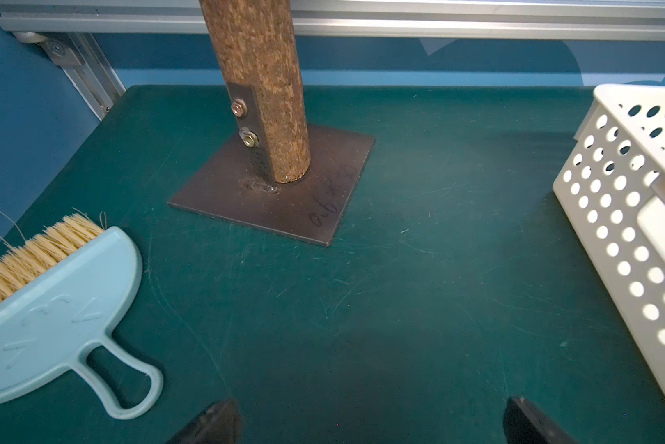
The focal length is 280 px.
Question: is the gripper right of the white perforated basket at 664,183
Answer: Nope.

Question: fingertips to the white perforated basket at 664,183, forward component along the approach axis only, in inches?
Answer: 3.1

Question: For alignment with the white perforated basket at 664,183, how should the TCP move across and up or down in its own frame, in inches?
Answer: 6.0 right, 2.0 up

